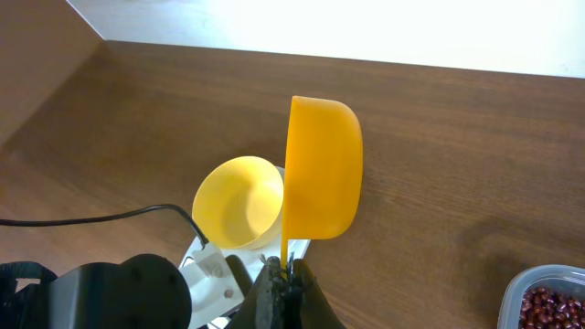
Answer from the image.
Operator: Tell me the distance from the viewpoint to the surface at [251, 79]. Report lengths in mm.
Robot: around 603 mm
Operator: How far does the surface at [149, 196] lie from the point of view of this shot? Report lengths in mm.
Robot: around 516 mm
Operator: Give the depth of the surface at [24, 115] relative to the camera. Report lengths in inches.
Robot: around 31.7 in
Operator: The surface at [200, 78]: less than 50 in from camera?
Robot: yes
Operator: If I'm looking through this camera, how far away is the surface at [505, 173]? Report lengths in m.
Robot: around 0.361 m
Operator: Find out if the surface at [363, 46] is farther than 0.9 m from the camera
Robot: no
